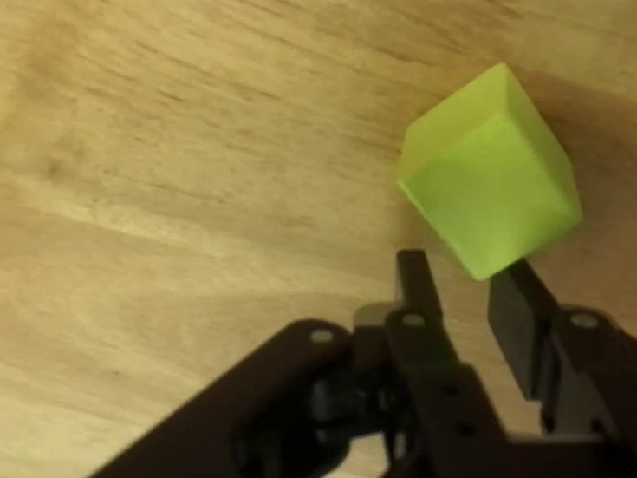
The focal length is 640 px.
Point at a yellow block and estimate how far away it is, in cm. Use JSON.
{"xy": [492, 191], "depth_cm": 13.1}
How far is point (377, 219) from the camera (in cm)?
17.6
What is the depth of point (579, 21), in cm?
14.9
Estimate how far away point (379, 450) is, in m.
0.220
